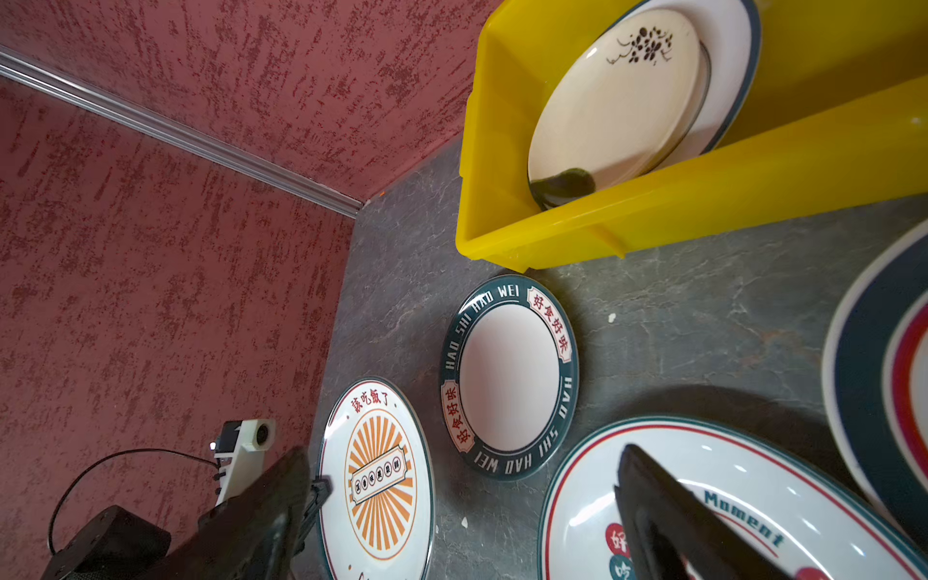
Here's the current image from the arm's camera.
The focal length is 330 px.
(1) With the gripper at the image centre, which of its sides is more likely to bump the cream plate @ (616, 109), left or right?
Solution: right
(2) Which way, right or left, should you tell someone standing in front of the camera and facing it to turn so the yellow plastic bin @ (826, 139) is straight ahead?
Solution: left
